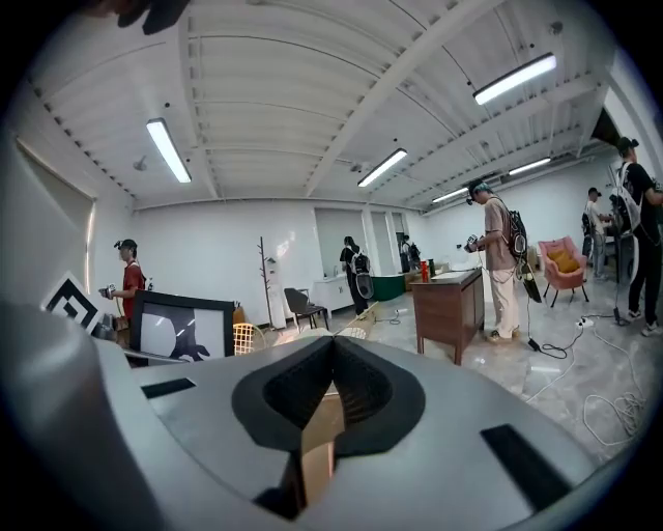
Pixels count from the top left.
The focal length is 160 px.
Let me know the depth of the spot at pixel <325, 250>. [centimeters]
approx. 389.5 centimeters

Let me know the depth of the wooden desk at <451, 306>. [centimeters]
approx. 108.2 centimeters

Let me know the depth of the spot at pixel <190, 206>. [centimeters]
approx. 263.1 centimeters

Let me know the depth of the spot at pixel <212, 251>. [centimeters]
approx. 279.0 centimeters

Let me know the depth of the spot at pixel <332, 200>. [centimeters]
approx. 410.5 centimeters

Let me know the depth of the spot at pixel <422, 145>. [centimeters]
approx. 227.0 centimeters

